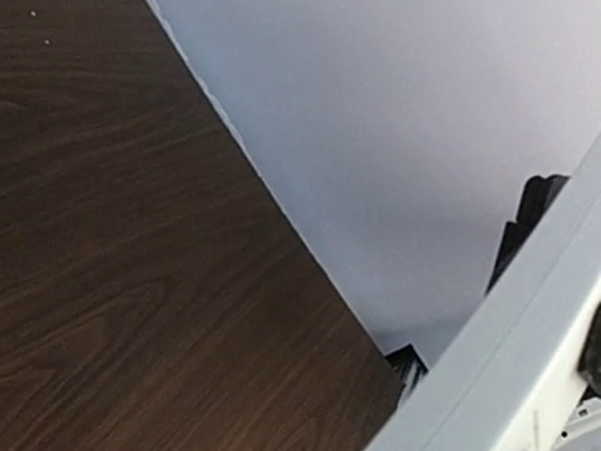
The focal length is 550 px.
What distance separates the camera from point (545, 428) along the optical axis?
0.295ft

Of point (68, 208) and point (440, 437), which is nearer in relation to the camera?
point (440, 437)

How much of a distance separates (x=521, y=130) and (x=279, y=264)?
324 millimetres

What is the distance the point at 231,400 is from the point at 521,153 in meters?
0.43

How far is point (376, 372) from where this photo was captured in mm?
650

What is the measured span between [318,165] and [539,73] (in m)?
0.30

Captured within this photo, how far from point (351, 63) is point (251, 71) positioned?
138 millimetres

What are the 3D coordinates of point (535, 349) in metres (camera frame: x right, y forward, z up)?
(0.038, 0.084, -0.021)

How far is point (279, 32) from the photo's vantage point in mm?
688

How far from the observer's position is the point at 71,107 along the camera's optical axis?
465 mm

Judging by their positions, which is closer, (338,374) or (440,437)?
(440,437)

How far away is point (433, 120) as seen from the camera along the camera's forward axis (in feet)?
2.13

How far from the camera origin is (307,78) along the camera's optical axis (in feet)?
2.27

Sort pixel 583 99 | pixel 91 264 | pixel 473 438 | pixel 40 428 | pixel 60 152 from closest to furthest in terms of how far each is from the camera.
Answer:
pixel 473 438, pixel 40 428, pixel 91 264, pixel 60 152, pixel 583 99

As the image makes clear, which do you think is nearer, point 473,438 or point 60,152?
point 473,438

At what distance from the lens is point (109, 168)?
47.0 cm

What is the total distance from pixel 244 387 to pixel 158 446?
11.7 cm

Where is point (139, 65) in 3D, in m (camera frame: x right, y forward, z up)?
(-0.183, 0.588, 0.177)

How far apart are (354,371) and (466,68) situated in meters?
0.38

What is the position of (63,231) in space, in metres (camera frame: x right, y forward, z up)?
(-0.179, 0.394, -0.005)

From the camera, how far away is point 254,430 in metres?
0.44

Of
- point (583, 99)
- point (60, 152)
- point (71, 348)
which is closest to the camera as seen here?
point (71, 348)

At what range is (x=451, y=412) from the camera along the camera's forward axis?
8.0 cm
